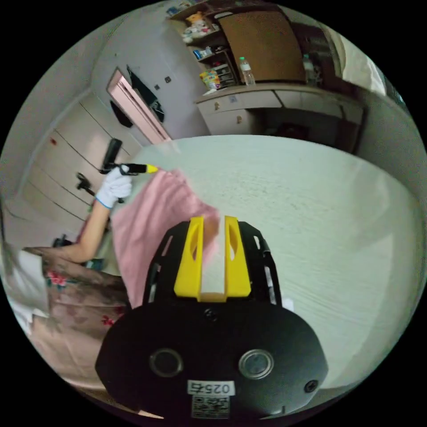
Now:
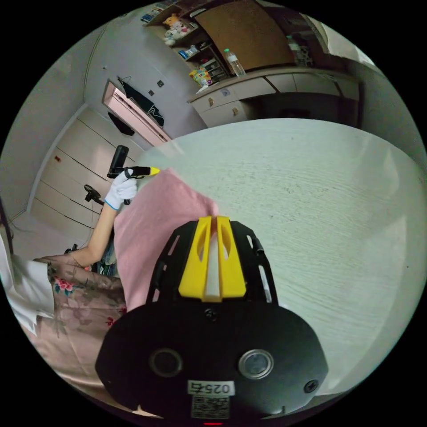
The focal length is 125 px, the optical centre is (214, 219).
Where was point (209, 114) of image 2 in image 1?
[213, 117]
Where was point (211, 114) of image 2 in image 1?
[214, 118]
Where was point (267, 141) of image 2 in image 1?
[277, 159]
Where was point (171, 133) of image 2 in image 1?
[171, 131]
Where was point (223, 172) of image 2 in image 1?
[236, 182]
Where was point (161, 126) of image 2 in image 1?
[161, 122]
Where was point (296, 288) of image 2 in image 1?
[299, 288]
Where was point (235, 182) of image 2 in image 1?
[248, 193]
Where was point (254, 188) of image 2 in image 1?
[266, 201]
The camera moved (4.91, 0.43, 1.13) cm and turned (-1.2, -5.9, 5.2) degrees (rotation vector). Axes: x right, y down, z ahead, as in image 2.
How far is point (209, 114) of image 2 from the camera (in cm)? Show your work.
Match in image 1: (213, 117)
Lens distortion: too large to triangulate
Estimated depth ~ 95.9 cm
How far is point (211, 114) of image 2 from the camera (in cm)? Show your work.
Match in image 1: (214, 118)
Lens distortion: too large to triangulate
Estimated depth ~ 95.5 cm
